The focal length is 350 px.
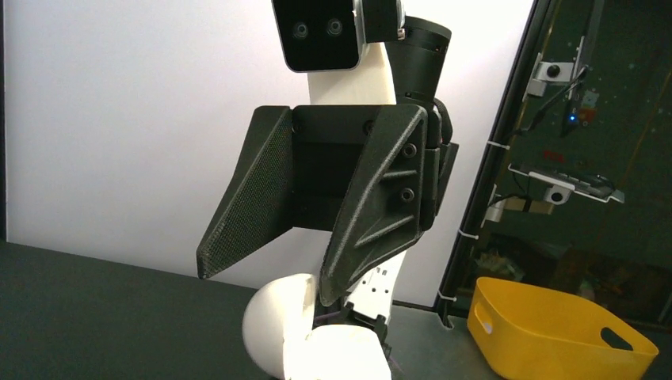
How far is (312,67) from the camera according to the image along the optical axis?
0.603 feet

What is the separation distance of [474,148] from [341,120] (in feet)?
2.084

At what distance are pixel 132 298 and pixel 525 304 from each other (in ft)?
2.738

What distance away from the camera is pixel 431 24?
235 millimetres

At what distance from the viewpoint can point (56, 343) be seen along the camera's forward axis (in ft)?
1.645

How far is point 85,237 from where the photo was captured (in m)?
0.773

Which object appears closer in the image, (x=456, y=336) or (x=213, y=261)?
(x=213, y=261)

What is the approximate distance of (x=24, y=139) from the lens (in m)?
0.716

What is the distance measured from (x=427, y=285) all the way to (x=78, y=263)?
764 mm

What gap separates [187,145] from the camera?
0.729 m

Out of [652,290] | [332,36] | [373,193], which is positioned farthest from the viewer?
[652,290]

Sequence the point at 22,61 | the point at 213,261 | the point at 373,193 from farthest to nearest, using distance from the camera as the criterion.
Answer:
the point at 22,61 → the point at 373,193 → the point at 213,261

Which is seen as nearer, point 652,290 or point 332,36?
point 332,36

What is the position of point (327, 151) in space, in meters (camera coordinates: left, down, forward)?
(0.006, -0.022, 0.188)

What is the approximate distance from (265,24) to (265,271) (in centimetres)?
53.5

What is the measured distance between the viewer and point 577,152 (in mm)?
2573

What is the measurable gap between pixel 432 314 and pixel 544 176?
0.396 meters

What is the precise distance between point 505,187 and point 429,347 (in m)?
0.379

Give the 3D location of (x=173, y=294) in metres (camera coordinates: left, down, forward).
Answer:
(0.323, 0.201, 0.673)

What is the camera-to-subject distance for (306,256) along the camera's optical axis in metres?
0.801

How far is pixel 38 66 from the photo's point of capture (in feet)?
2.233

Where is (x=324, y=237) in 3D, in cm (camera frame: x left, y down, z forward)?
(3.3, 10.1, 78.9)

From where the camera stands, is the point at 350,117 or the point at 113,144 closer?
the point at 350,117
